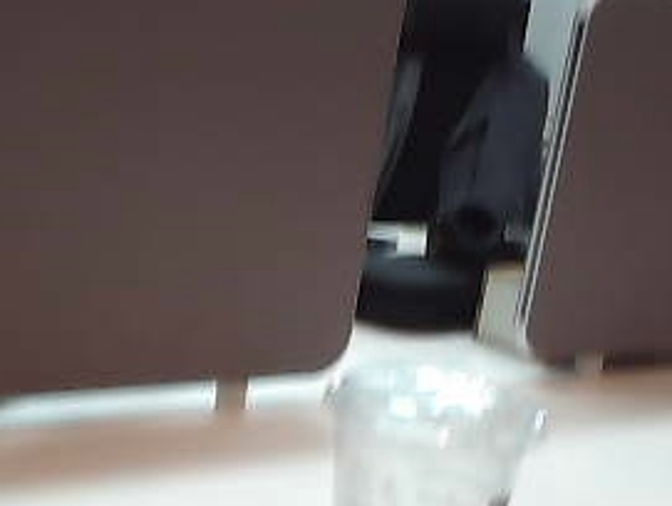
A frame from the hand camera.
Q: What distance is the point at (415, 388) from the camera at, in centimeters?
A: That's 51.6 cm.
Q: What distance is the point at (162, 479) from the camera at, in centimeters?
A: That's 68.9 cm.
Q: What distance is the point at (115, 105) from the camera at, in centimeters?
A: That's 70.3 cm.
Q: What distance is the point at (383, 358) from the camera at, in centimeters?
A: That's 105.8 cm.
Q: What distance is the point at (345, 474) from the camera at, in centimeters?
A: That's 49.6 cm.
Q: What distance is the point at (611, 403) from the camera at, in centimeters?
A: That's 102.4 cm.
